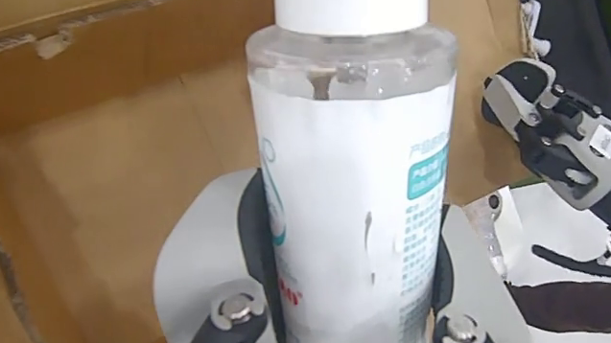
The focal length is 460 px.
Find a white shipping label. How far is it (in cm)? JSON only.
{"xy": [353, 176], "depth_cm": 8.7}
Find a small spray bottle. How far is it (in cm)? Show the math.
Location: (353, 75)
Edges: (248, 62), (456, 62)
Span in pixels = 456 - 248 = 208 px
Actual span: about 3.8 cm
Depth = focal length * actual span / span in pixels = 460 * 3.8 / 208 = 8.4 cm
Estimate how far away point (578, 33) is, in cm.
103.5
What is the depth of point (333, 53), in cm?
7.9
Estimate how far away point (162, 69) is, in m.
0.414
